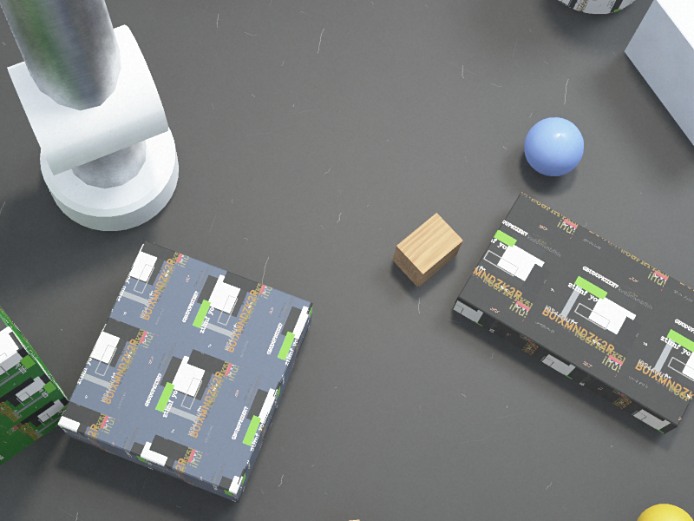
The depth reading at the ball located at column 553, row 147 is 77.2cm.
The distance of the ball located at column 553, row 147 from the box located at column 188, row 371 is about 30.0cm.
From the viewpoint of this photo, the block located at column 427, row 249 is 75.2cm away.
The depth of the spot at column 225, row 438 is 68.4cm.
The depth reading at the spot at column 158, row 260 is 72.1cm.
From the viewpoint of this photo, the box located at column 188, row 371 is 69.7cm away.
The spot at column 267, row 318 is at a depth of 71.2cm.
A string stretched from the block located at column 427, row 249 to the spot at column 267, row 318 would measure 12.3cm.
